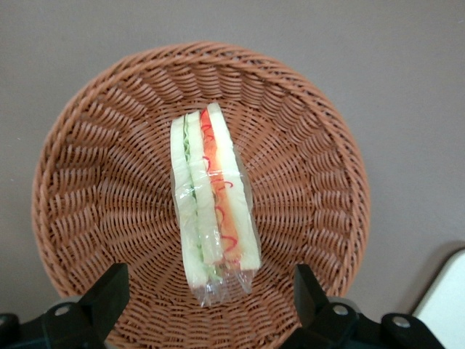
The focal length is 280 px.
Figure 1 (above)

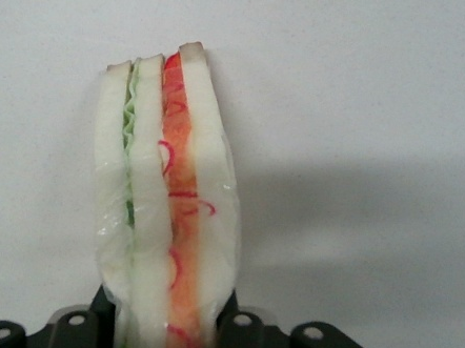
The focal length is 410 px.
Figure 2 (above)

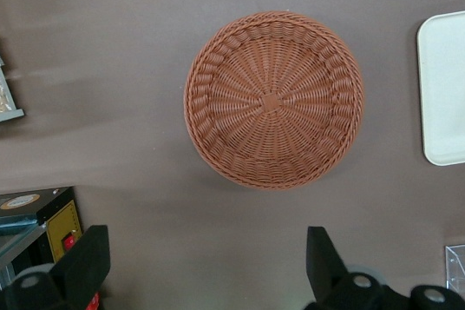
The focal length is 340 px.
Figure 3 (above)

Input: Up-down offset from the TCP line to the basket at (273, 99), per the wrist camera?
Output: Up 0.9 inches.
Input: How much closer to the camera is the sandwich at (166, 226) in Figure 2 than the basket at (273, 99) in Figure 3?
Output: 18.3 inches.
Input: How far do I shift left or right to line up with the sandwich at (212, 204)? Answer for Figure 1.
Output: Left 0.1 inches.
